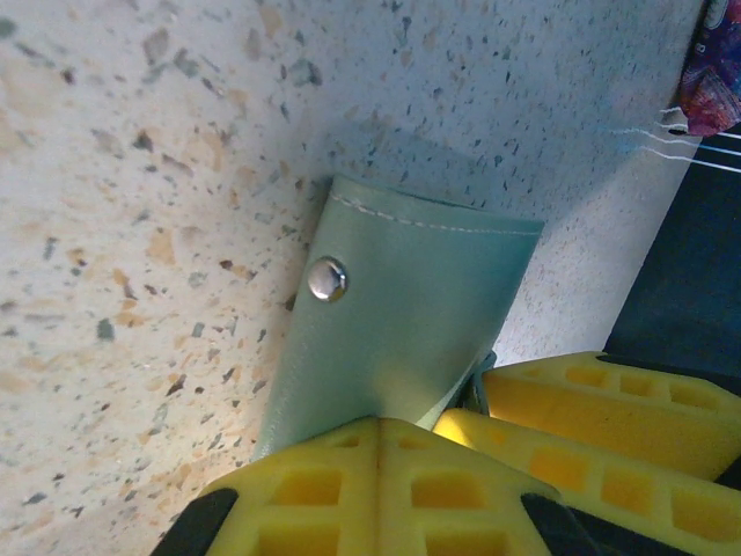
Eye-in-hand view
Q1. how far should the hand go to the side and up or down to be in front of the card holder seen at (405, 313)
Reply in plain English.
A1. Move the gripper 0.5cm right and 3.0cm up.

Q2. how far should the hand go to the side and up or down to be in front of the round metal snap seen at (328, 279)
Reply in plain English.
A2. Move the gripper 0.7cm left and 4.2cm up.

